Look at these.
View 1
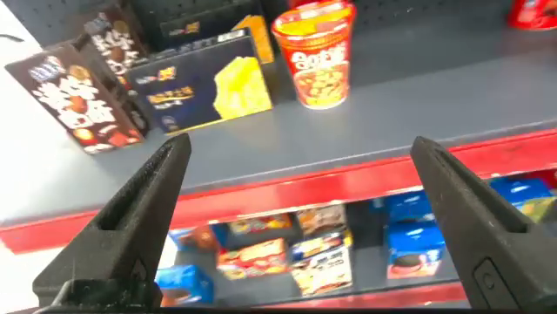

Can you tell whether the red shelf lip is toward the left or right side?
Right.
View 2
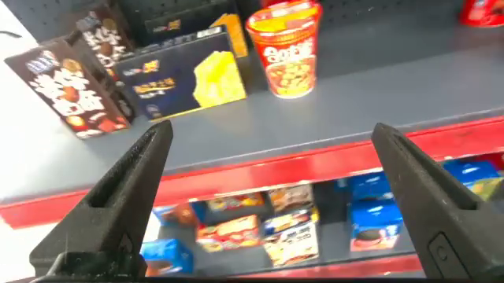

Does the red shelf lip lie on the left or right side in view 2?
Right.
